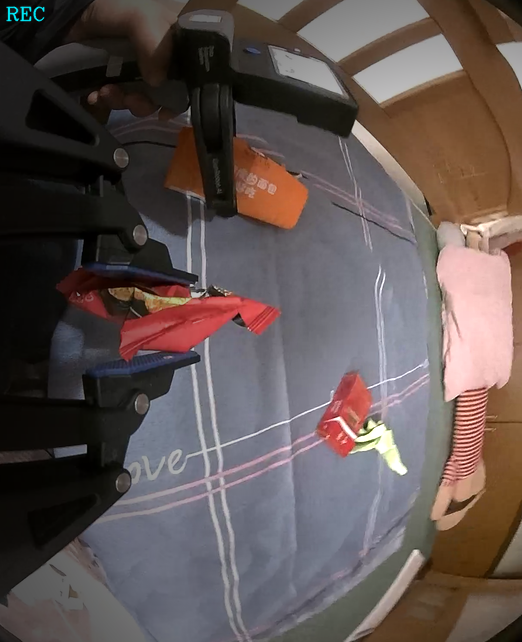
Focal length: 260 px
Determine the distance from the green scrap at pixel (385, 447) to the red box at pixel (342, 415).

11.1 centimetres

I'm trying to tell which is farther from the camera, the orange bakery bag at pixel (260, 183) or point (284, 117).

point (284, 117)

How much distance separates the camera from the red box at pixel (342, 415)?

28.9 centimetres

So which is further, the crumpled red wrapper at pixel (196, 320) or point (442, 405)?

point (442, 405)

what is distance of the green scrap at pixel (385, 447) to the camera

31.8 centimetres

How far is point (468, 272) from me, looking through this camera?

64.0 centimetres

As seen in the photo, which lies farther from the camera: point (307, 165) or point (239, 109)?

point (307, 165)

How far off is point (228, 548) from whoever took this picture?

20.0 centimetres

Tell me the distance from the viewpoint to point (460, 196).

61.1 centimetres

